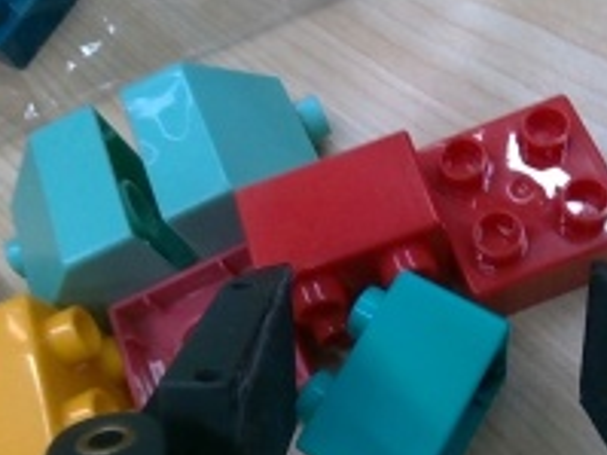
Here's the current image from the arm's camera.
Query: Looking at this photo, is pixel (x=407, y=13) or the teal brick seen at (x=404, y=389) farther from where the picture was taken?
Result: Pixel (x=407, y=13)
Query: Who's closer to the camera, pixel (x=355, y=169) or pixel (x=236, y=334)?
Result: Pixel (x=236, y=334)
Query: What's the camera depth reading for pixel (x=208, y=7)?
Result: 17.9 centimeters
